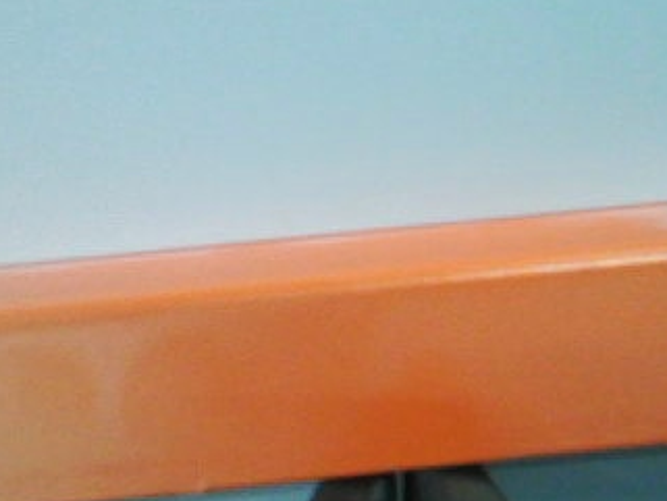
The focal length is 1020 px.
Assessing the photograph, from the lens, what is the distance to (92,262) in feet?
0.44

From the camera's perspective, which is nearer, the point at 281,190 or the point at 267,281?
the point at 267,281

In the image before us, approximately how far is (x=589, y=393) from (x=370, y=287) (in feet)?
0.09

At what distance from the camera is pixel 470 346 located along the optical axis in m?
0.11

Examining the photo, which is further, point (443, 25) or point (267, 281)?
point (443, 25)

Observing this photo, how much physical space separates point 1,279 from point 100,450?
0.117 feet

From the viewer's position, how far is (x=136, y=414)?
10.8 cm

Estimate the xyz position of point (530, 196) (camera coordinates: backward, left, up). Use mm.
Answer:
(-143, -28, 8)

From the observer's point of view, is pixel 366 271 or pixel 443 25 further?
pixel 443 25

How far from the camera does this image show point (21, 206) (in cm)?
14.6

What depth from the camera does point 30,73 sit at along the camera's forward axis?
142 mm

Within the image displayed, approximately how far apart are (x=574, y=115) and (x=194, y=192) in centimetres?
5.5

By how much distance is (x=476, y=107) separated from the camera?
0.14m

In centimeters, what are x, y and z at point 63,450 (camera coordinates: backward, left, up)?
(-10.3, 2.7, -2.0)

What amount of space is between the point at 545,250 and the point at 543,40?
0.127 feet

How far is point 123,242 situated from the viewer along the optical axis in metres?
0.14

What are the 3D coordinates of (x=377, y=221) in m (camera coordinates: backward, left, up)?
(-0.144, -0.006, 0.004)

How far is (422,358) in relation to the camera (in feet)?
0.37

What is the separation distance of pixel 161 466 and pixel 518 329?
0.04 meters

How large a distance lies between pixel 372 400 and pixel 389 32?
58mm

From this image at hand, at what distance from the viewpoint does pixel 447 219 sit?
143 millimetres
